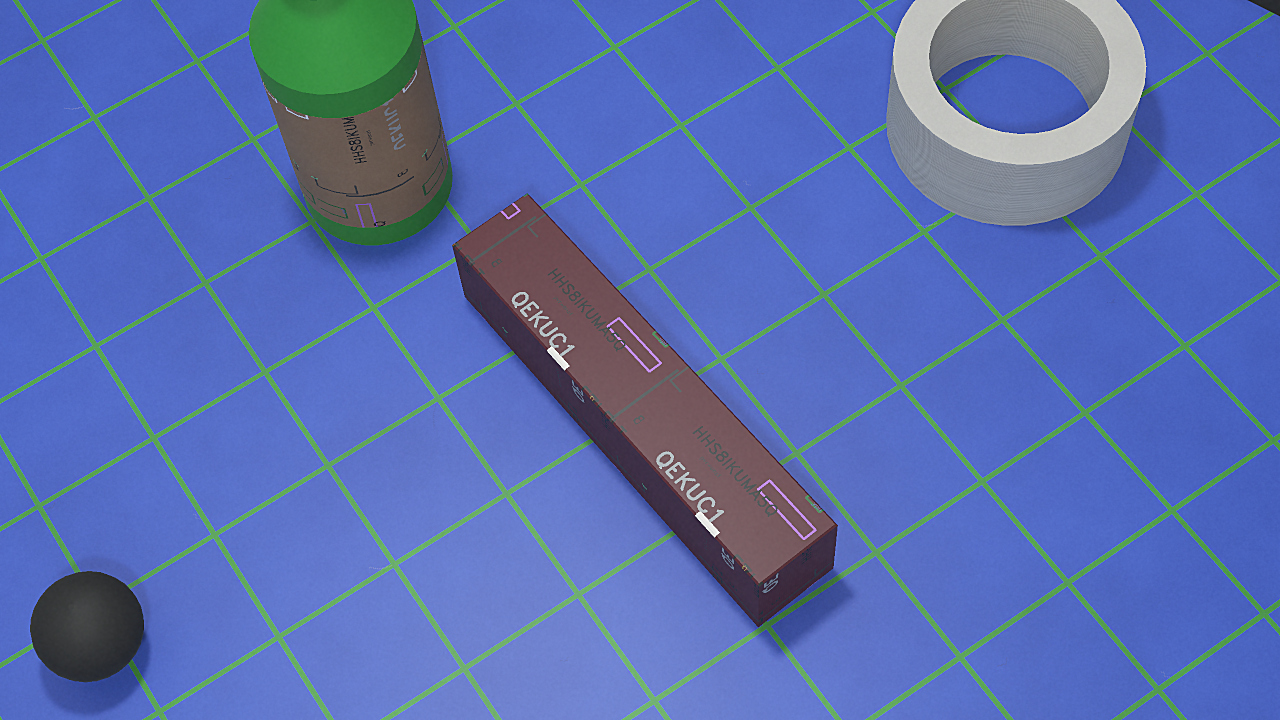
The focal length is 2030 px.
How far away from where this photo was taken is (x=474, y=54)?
937 mm

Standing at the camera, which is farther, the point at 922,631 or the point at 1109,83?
the point at 1109,83

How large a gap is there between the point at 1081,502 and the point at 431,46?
14.25 inches

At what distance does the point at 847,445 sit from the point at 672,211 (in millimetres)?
135

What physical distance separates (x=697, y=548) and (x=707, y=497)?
34mm

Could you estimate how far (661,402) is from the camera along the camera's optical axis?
798 mm

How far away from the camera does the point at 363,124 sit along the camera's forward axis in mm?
811

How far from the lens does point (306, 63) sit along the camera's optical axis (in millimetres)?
785

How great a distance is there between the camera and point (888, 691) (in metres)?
0.785

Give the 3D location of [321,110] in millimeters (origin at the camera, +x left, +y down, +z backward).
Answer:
(125, -98, -800)

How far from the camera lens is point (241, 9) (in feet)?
3.134

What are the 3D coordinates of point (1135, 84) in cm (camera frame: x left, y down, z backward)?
(-20.8, -11.6, -85.4)

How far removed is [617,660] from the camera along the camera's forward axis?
79.6 cm

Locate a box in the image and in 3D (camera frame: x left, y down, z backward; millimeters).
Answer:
(647,410), at (-3, 20, -797)

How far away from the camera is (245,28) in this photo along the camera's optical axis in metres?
0.950

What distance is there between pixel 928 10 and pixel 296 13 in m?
0.276

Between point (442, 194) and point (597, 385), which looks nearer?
point (597, 385)

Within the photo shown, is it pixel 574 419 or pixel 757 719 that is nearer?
pixel 757 719
